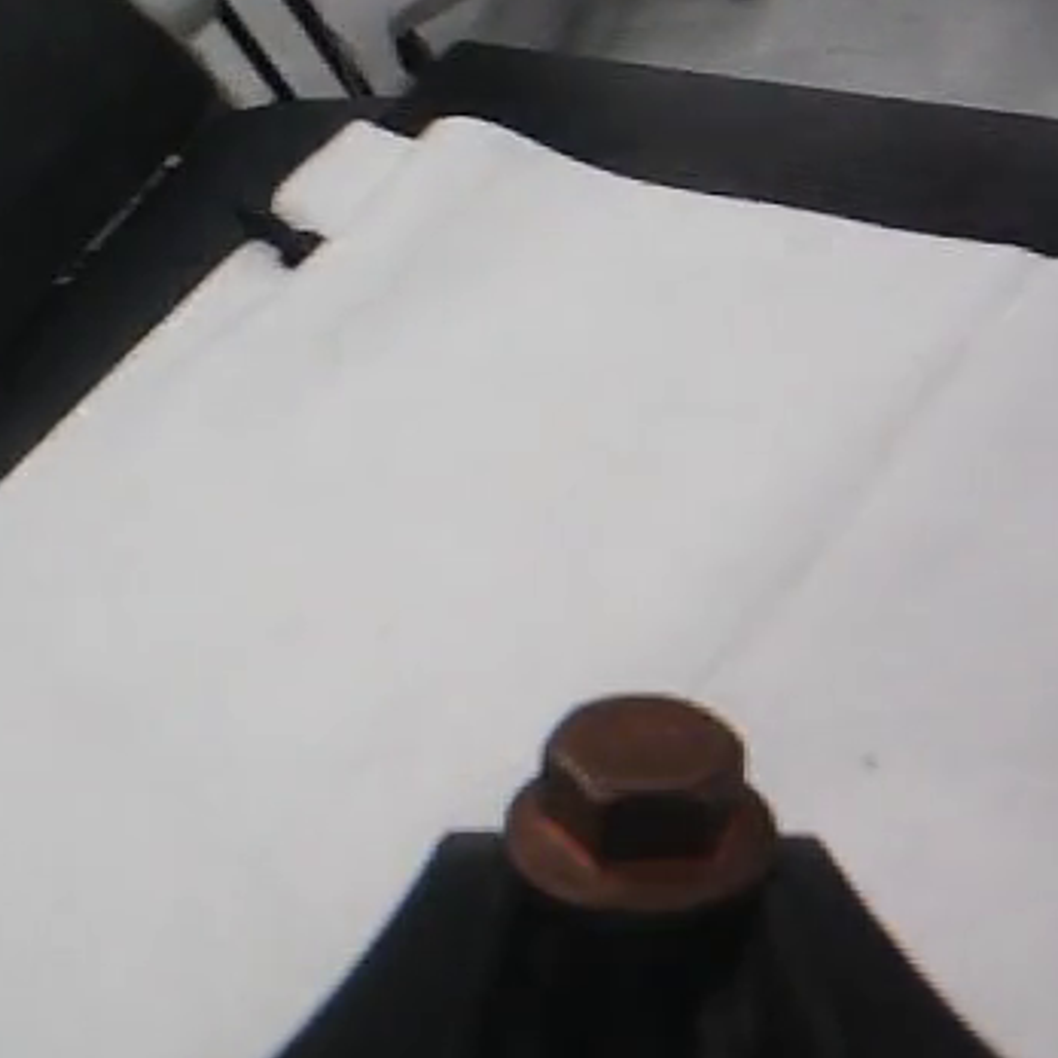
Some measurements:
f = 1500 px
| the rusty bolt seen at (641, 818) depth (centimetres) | 10.7 |
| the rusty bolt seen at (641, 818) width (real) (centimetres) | 1.9 |
